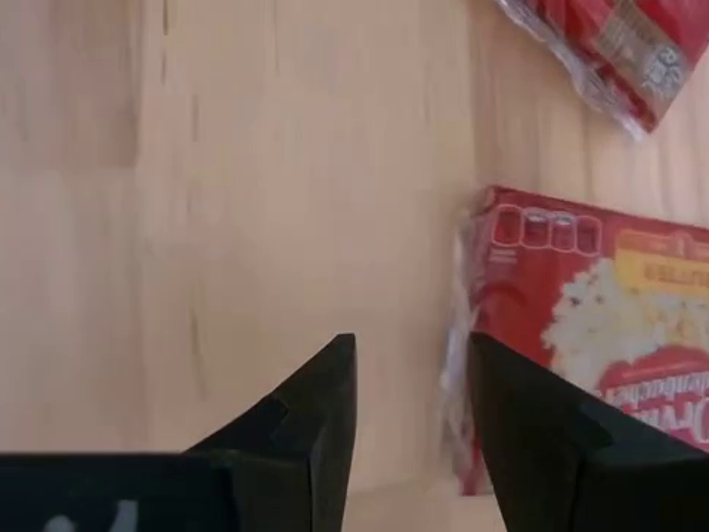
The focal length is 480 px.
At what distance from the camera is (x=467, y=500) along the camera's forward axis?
0.539ft

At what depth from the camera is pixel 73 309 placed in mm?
134

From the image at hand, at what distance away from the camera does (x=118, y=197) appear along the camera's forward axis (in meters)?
0.139

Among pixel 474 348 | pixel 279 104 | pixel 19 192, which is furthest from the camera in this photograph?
pixel 279 104

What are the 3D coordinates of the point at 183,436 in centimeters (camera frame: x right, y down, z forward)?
(-5.0, 5.0, 14.0)

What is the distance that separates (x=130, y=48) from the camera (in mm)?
141

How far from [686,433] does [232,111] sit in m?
0.200

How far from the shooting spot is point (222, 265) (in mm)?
145

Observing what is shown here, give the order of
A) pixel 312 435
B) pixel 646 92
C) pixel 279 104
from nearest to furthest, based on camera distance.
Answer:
pixel 312 435 < pixel 279 104 < pixel 646 92

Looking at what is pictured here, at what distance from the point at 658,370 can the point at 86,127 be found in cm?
20.8

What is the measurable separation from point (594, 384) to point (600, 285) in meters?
0.035

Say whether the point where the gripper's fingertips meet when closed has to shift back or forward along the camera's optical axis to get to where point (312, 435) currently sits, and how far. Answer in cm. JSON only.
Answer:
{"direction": "back", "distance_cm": 4.7}

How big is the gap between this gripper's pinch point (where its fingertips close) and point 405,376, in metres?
0.054

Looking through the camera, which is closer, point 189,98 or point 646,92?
point 189,98

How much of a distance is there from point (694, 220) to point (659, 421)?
88mm

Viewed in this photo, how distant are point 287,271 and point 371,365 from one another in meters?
0.041

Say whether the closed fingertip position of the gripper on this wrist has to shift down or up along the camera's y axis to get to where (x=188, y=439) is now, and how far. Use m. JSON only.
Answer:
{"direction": "down", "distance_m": 0.031}

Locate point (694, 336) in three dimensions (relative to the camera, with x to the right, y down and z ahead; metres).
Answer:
(0.132, 0.027, 0.179)

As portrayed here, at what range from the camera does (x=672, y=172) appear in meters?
0.196

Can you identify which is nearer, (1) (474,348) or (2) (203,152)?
(1) (474,348)

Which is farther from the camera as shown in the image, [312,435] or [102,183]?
[102,183]

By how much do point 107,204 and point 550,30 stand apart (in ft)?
0.527

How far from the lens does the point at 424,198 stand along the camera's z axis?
0.164 metres

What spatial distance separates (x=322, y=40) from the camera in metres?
0.157

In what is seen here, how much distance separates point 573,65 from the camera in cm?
17.5

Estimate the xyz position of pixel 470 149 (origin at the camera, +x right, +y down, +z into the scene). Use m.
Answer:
(0.042, -0.041, 0.170)

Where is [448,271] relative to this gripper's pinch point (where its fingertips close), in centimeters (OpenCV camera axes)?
(1.8, -1.8, 5.7)
